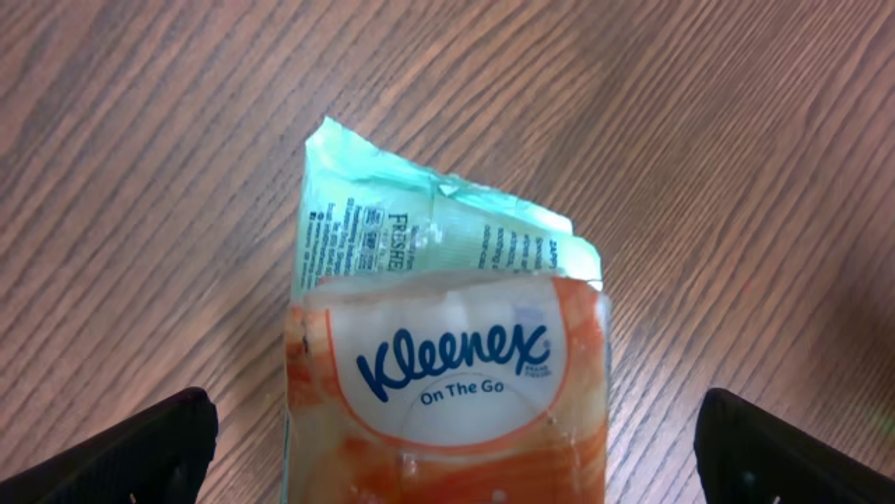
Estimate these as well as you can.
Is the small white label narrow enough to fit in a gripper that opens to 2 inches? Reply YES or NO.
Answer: YES.
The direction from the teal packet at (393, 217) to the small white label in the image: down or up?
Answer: down
